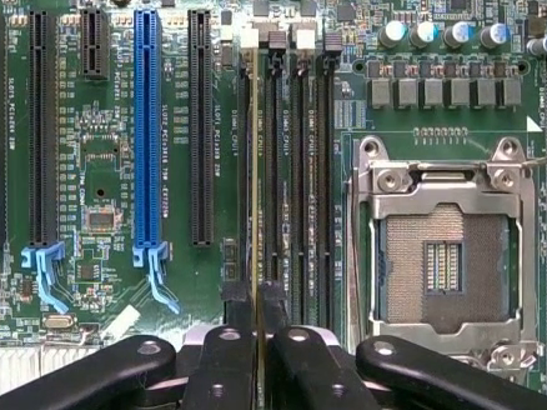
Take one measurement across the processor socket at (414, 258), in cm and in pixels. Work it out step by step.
True span ≈ 7.6 cm
Edge pixels: (349, 258), (535, 260)
Span in pixels = sqrt((535 - 349)^2 + (260 - 258)^2) = 186 px
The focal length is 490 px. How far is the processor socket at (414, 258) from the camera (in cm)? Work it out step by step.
Depth = focal length * true span / span in pixels = 490 * 7.6 / 186 = 20.0 cm
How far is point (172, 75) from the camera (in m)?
0.194
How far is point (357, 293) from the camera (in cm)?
18.9
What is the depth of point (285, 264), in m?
0.192
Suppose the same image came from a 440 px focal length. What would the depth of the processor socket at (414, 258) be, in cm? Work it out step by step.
Depth = focal length * true span / span in pixels = 440 * 7.6 / 186 = 18.0 cm
